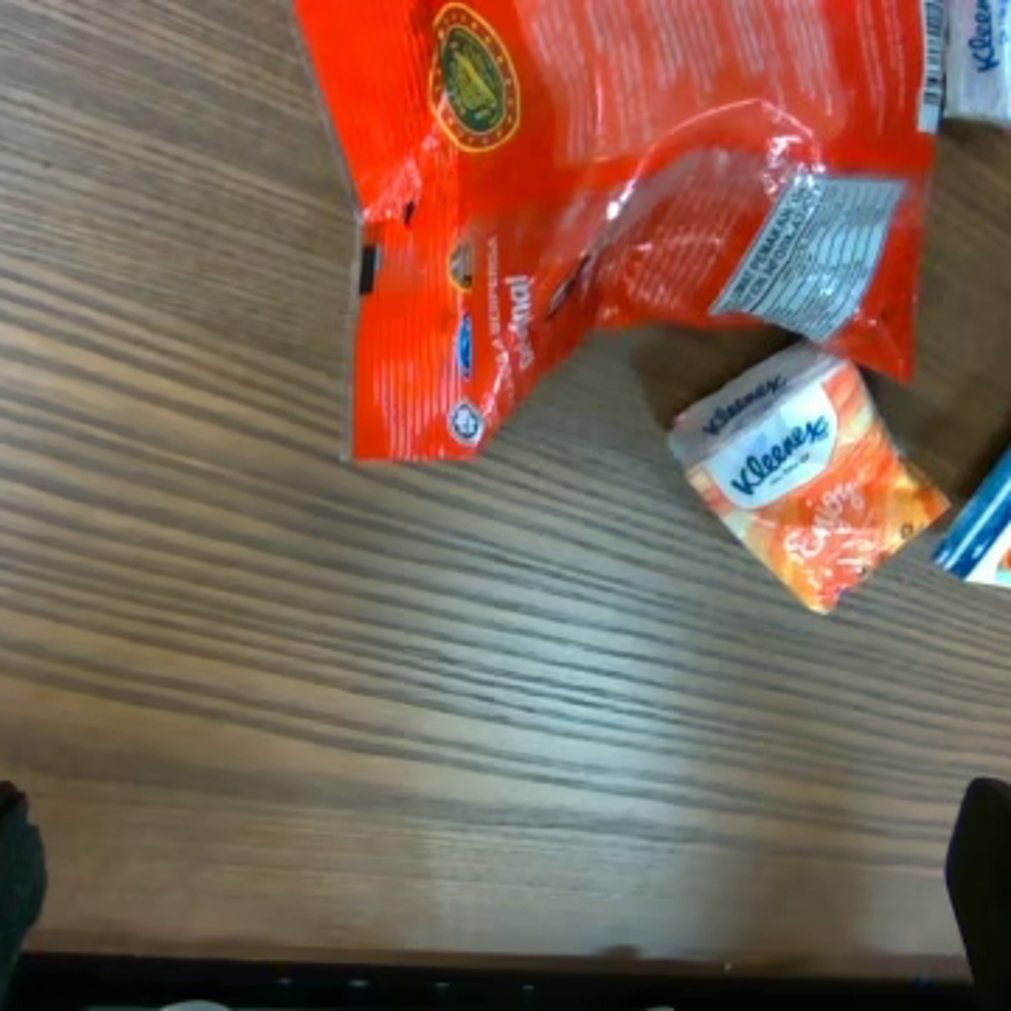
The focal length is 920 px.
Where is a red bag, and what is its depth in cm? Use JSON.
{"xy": [610, 195], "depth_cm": 18.0}
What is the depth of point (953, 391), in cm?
28.1
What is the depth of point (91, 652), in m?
0.252
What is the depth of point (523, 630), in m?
0.288
